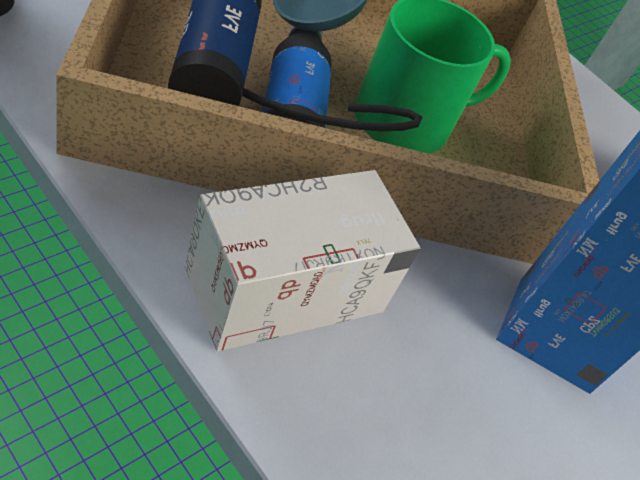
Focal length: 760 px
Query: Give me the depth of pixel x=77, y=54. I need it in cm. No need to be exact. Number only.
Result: 52
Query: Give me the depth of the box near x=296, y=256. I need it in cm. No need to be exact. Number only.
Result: 45
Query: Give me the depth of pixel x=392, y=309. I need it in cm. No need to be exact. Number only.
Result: 55
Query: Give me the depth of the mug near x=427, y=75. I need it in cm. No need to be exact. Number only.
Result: 59
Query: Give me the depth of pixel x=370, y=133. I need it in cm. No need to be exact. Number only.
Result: 65
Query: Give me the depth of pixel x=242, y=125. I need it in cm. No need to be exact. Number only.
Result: 52
